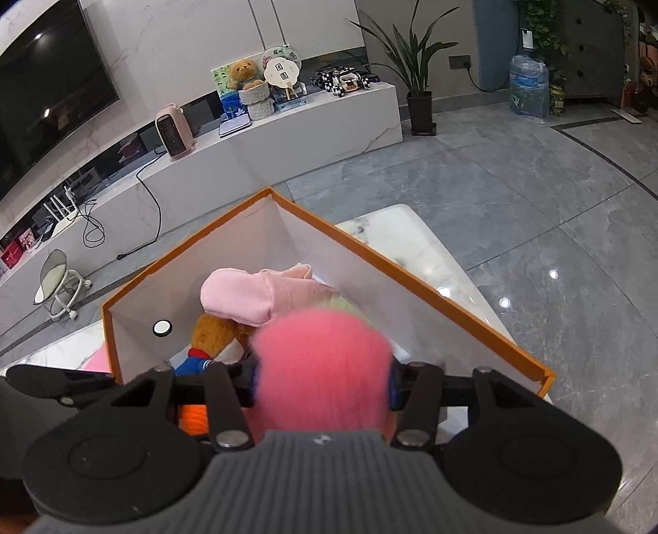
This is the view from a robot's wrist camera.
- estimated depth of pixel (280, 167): 133.1 cm
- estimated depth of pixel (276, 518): 3.8 cm
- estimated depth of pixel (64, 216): 121.9 cm
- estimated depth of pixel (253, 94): 114.2 cm
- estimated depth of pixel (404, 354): 26.8 cm
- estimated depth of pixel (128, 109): 111.0 cm
